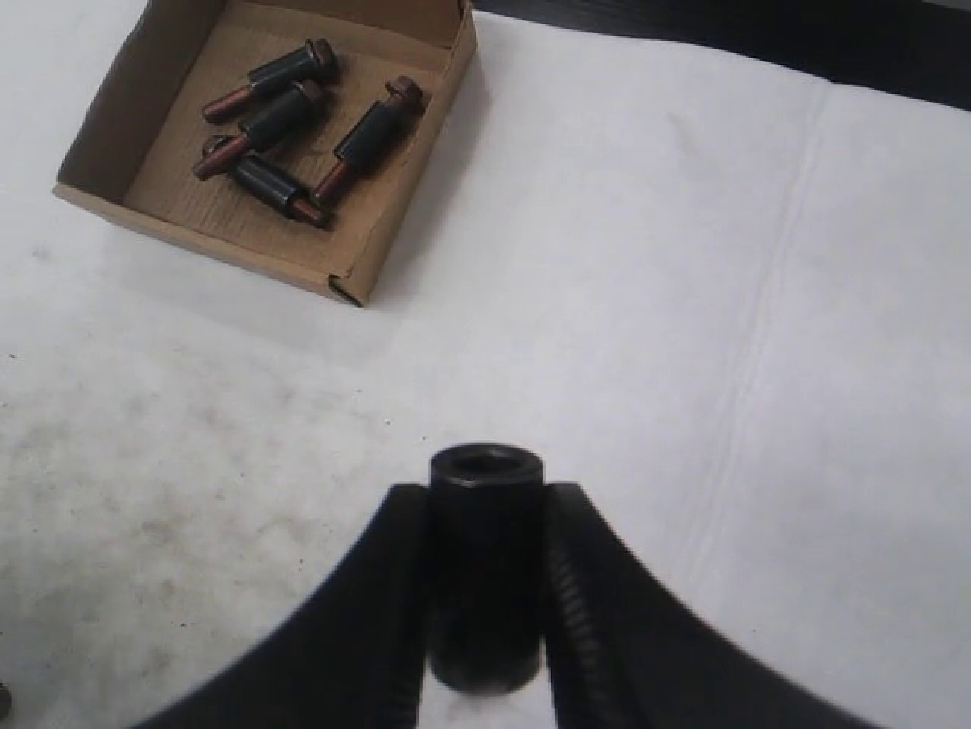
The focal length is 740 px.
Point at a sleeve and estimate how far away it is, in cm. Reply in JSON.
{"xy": [486, 585], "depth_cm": 10.6}
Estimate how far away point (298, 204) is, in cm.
35.5
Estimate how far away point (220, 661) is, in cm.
31.7
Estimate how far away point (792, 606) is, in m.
0.285
